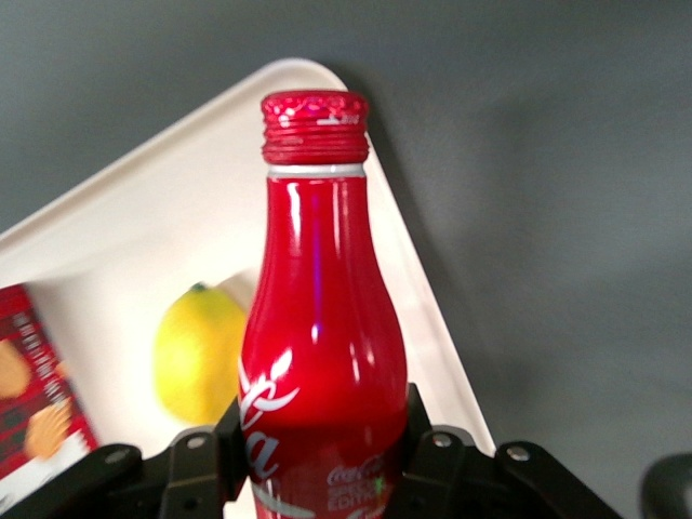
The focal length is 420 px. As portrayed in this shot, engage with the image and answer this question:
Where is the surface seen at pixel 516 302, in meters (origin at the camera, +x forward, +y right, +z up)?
(0.208, 0.083, -0.021)

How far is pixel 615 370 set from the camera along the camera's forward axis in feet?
0.658

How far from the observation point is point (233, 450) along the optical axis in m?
0.115

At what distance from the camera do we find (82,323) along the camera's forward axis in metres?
0.299

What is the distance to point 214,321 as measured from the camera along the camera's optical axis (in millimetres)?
213

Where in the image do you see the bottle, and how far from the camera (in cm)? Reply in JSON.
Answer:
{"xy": [322, 336], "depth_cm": 10.1}

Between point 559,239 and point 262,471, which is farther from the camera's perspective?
point 559,239

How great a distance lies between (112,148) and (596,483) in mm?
335

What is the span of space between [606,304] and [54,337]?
0.365 metres

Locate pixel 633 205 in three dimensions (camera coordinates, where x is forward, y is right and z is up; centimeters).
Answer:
(18.3, 12.5, 2.4)

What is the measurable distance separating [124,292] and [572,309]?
10.67 inches

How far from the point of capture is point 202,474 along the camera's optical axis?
3.63 inches

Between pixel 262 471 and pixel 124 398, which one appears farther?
pixel 124 398

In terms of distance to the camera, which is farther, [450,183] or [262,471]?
[450,183]

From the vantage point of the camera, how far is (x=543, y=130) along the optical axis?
0.189 meters

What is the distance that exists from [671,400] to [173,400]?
0.807ft

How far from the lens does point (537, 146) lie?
0.626ft

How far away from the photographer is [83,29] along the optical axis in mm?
246
